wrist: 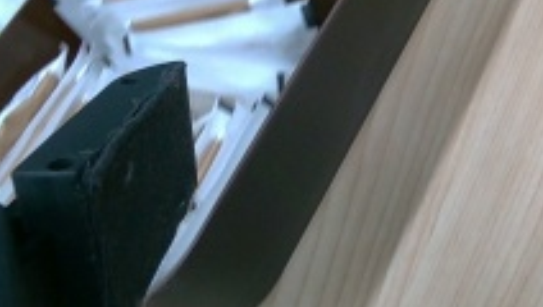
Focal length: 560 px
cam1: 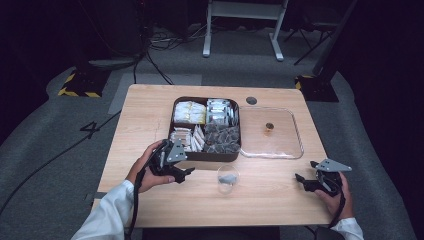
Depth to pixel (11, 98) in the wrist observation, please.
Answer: 23.2 centimetres
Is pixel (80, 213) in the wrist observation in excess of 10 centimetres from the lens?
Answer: No
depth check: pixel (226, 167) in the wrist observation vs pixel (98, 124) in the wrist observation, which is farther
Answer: Pixel (226, 167) in the wrist observation
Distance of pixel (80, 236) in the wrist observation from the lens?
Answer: 7.6 centimetres
